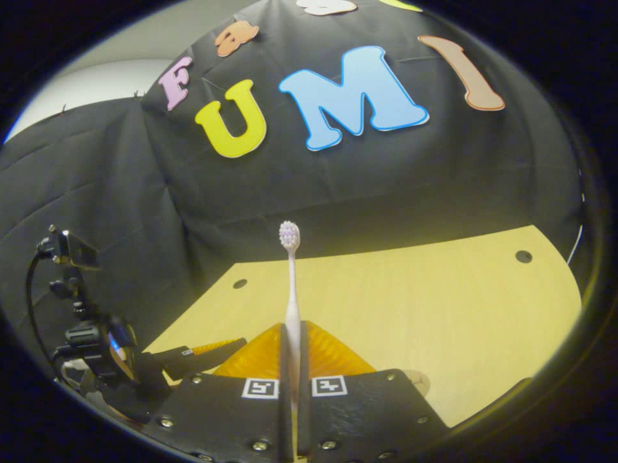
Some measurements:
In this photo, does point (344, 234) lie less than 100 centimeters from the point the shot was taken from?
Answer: Yes.
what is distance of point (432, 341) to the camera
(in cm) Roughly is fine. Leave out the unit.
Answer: 25
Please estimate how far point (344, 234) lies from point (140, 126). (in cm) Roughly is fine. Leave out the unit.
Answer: 115
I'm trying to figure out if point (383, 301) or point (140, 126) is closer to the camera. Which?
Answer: point (383, 301)
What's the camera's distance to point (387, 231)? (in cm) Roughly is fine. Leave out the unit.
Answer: 57
